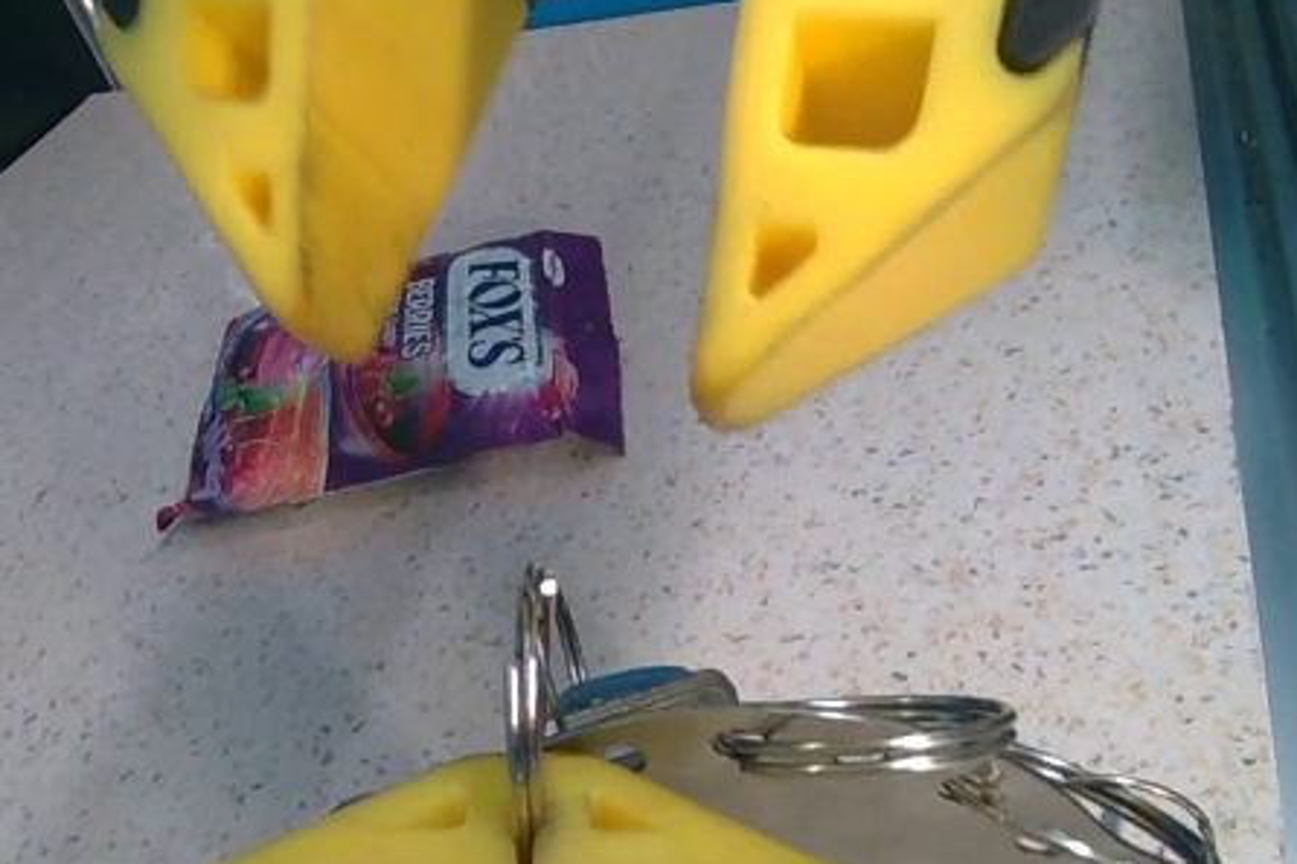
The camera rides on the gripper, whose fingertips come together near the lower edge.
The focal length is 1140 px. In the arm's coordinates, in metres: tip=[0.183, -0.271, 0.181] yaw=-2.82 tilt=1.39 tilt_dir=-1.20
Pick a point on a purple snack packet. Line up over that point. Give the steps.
Purple snack packet: pixel (495, 353)
Spot straight below the gripper: below the image
Gap right in the image ≈ -0.052 m
Gap up in the image ≈ 0.269 m
Image right, in the arm's axes = (cos(yaw), sin(yaw)) = (cos(-2.82), sin(-2.82)) = (-0.949, -0.316)
Image up, in the arm's axes = (-sin(yaw), cos(yaw)) = (0.316, -0.949)
Move = gap right · image right + gap up · image up = -0.052 · (-0.949, -0.316) + 0.269 · (0.316, -0.949) = (0.134, -0.239) m
New position = tip + move = (0.183, -0.271) + (0.134, -0.239) = (0.317, -0.510) m
Distance to move = √(0.134² + (-0.239)²) = 0.274 m
Lined up already (within 0.02 m)? 0.274 ≥ 0.02, so no
